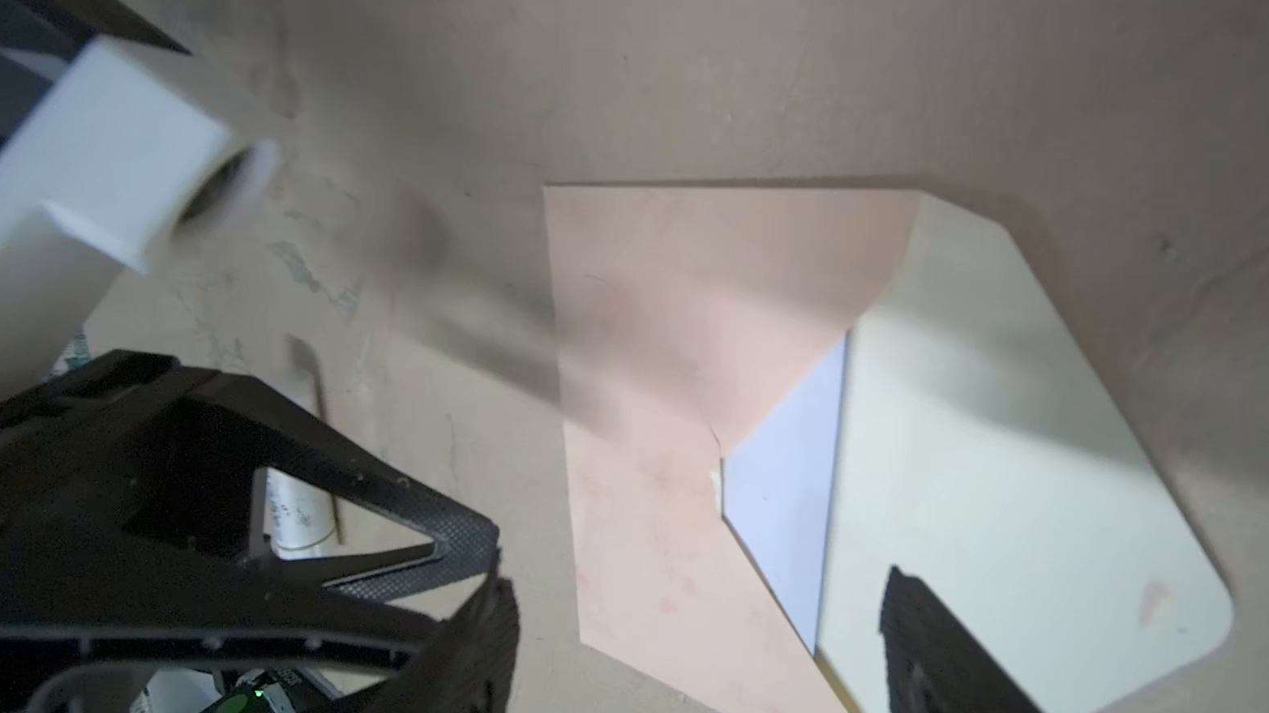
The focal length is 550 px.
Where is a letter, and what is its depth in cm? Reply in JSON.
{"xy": [783, 498], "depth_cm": 15.6}
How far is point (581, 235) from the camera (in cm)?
16.9
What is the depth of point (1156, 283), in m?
0.106
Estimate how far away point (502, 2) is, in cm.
16.5
